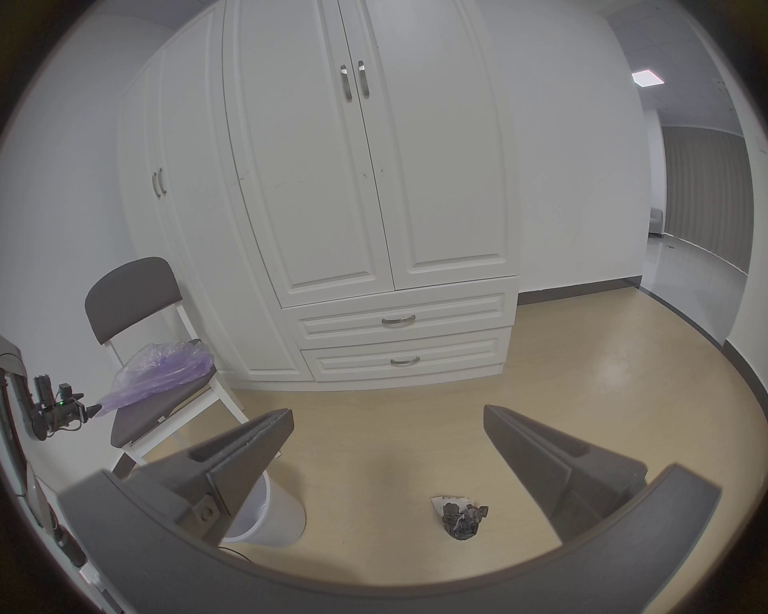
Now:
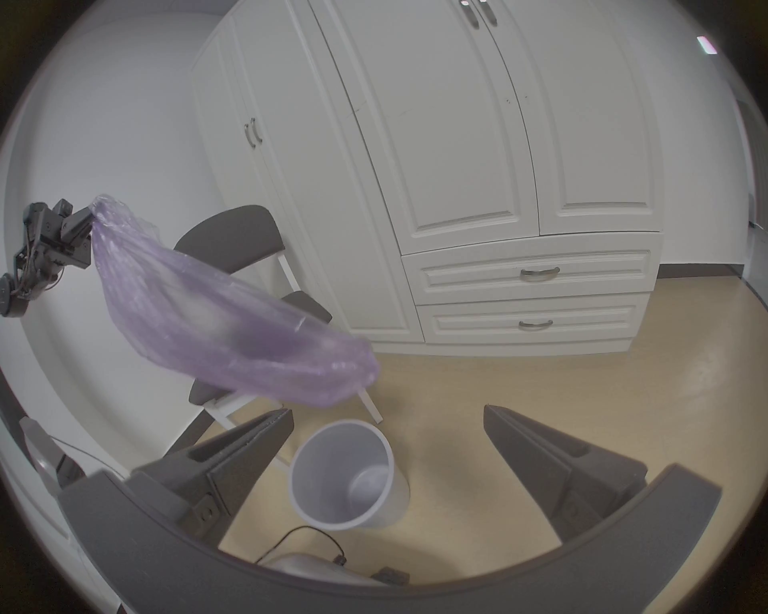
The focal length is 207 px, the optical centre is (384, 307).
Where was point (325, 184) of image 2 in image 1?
[215, 242]
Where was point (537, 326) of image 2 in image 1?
[407, 363]
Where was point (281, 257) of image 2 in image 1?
[179, 307]
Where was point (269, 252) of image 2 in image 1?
[167, 303]
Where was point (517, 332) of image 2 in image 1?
[391, 368]
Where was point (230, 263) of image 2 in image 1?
[134, 314]
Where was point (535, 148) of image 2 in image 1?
[387, 217]
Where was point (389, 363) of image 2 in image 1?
[288, 401]
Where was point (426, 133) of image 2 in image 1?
[295, 205]
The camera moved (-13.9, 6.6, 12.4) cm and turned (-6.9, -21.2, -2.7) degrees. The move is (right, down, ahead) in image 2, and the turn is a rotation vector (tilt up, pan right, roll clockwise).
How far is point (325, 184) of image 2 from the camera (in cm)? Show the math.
Match in image 1: (215, 242)
Lens distortion: too large to triangulate
Depth ≈ 58.3 cm
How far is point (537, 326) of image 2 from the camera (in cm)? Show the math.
Match in image 1: (407, 363)
Lens distortion: too large to triangulate
Depth ≈ 56.5 cm
